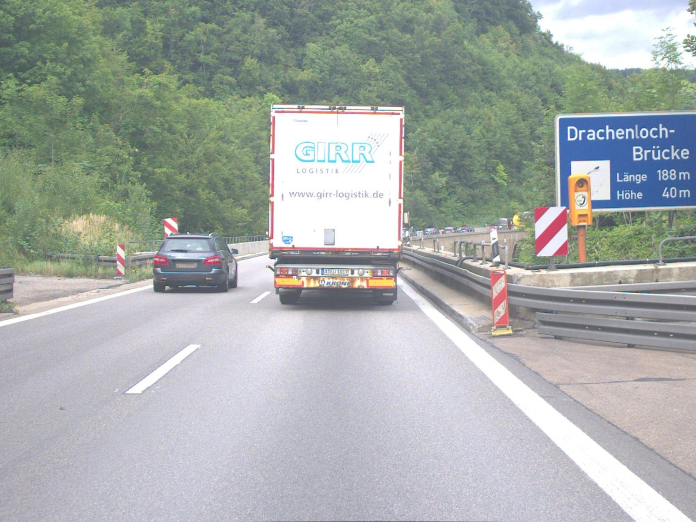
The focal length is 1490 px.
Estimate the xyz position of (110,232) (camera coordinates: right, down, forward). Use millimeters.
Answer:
(-8934, -1051, 56190)

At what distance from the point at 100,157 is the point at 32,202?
13.8 meters

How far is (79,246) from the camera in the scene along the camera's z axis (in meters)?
53.4

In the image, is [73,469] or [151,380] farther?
[151,380]

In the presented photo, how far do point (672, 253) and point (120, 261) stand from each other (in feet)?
86.0

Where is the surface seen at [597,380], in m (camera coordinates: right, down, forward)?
(2.57, 1.22, 15.37)

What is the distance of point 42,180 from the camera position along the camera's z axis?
218 ft

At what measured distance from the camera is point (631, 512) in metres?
8.03

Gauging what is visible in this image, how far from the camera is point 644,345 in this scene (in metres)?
19.1

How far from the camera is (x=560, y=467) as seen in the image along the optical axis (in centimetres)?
964

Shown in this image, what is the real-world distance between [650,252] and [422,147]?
15.4ft

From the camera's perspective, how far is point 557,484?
29.6 feet

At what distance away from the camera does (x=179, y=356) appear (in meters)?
17.9

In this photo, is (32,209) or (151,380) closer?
(151,380)

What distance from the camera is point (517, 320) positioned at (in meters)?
22.5

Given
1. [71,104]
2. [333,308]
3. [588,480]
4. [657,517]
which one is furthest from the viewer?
[71,104]

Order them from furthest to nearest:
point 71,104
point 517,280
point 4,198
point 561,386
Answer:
point 71,104, point 4,198, point 517,280, point 561,386

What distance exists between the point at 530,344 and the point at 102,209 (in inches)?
1722

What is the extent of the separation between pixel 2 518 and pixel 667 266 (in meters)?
16.4

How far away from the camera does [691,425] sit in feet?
38.8

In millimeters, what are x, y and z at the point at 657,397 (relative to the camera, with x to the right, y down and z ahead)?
(2848, 1249, 13679)

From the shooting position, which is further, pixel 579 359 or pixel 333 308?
pixel 333 308

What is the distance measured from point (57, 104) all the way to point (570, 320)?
58.6 metres
